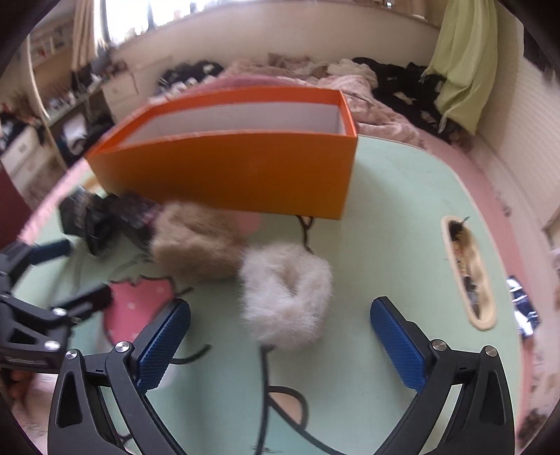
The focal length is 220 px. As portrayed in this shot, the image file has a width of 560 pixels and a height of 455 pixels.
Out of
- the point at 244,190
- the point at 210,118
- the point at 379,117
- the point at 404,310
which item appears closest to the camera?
the point at 404,310

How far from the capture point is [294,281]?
0.315 ft

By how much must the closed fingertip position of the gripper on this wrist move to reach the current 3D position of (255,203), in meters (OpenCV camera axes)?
(-0.019, -0.062, 0.025)

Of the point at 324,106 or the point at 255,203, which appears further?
the point at 324,106

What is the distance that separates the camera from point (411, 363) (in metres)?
0.062

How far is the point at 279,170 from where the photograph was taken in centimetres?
12.8

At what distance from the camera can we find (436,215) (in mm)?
157

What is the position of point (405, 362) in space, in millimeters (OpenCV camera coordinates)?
(50, 50, 66)

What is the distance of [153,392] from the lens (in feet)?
0.266

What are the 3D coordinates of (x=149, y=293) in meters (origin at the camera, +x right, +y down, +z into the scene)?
(-0.086, 0.036, 0.121)

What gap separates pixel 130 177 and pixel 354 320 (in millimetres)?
197

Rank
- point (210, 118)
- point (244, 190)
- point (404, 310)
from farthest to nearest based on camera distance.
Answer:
point (210, 118) > point (244, 190) > point (404, 310)

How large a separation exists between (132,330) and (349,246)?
152 mm

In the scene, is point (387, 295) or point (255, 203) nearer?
point (387, 295)

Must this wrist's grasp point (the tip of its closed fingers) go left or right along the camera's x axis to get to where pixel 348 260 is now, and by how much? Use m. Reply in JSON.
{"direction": "right", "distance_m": 0.042}

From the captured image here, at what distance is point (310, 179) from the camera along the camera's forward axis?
130 millimetres

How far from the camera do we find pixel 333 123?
0.667 feet

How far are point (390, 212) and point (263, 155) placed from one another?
4.29 inches

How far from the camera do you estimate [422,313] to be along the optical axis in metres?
0.106

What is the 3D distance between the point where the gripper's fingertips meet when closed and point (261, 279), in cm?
3.9

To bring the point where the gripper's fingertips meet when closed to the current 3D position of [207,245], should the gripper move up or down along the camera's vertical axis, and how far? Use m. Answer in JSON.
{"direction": "up", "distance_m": 0.033}

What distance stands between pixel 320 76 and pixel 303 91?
97.9 cm

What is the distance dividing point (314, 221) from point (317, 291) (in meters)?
0.072

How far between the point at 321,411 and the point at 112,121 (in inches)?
75.63

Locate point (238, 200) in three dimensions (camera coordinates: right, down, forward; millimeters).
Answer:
(-30, -27, 154)

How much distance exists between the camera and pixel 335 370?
92mm
